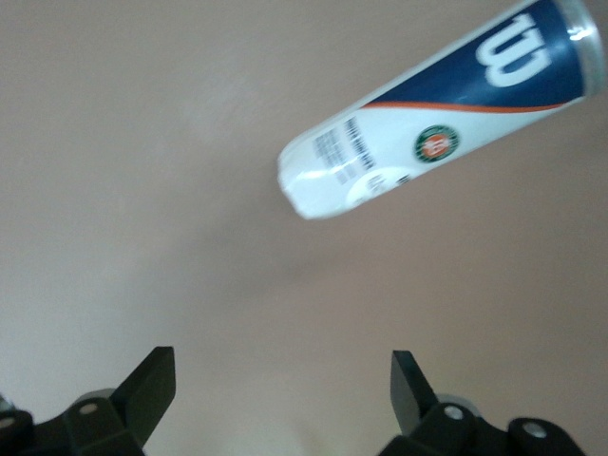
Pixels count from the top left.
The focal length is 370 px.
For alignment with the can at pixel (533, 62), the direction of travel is right.
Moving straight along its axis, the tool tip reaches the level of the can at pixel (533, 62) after 0.059 m.
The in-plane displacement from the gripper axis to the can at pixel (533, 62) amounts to 0.140 m to the right and 0.155 m up.
